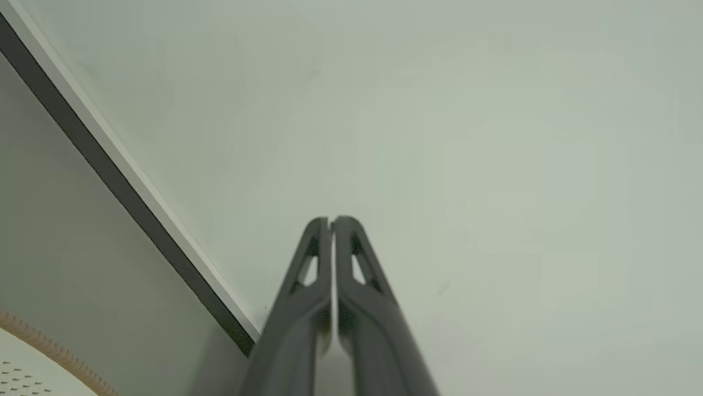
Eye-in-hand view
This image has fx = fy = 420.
[request] What's the depth of the spot at column 295, row 91 in this frame, in cm? Number only.
[reply] 54.9
[request] From the spot at column 414, row 21, how far is the spot at column 661, row 349, in cm? Number only.
[reply] 77.3
[request] Which would the camera see as farther away: the spot at column 67, row 231 or the spot at column 233, row 316?
[reply] spot at column 233, row 316
[request] Compared with the spot at column 123, row 242, is the spot at column 661, row 349 farther from the camera?
[reply] Yes.
